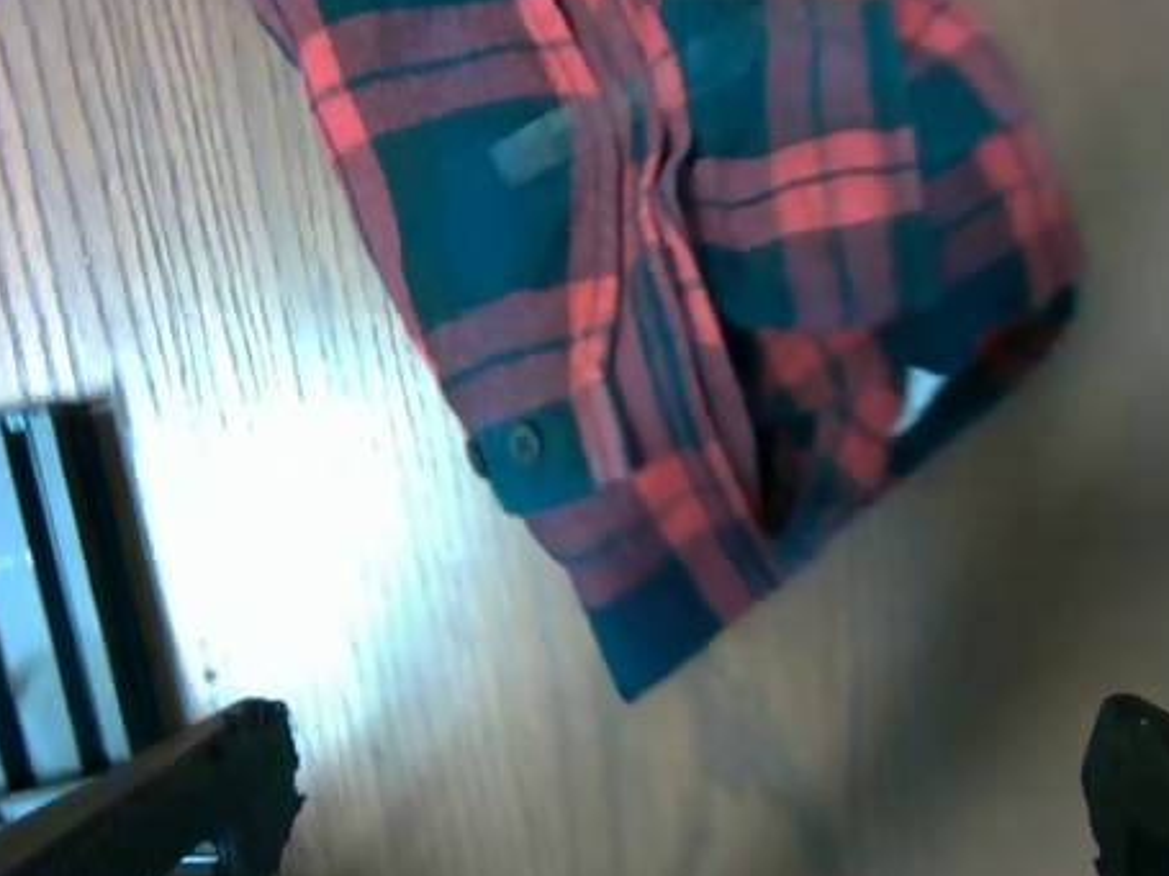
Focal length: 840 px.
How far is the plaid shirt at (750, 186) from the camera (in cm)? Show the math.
Real size ≈ 17.8 cm
Edges: (423, 350), (999, 62)
Size in the image = √((999 - 423)² + (350 - 62)²) = 644 px
Distance = focal length × real size / size in the image = 840 × 17.8 / 644 = 23.2 cm
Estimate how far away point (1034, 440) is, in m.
0.284
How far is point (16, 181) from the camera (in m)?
0.241
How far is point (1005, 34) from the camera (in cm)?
27.4
